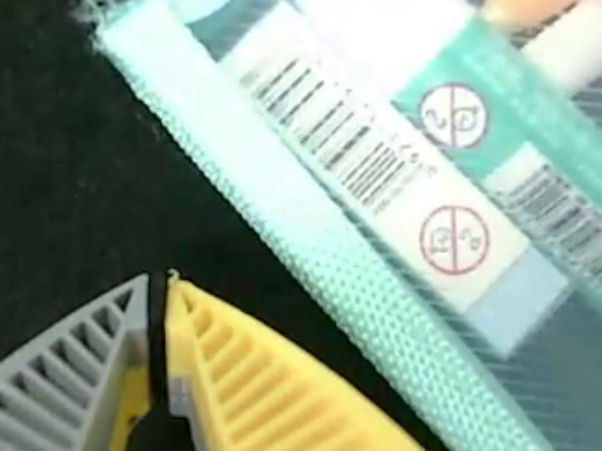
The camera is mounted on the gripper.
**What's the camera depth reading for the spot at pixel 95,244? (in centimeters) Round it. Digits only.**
14

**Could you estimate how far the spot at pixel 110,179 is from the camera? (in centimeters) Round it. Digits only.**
14

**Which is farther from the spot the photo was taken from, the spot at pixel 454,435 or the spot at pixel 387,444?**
spot at pixel 454,435

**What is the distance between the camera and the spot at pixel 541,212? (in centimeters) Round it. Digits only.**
13

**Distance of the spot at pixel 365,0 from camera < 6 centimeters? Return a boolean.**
false

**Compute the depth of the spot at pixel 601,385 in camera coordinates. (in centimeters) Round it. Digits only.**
14

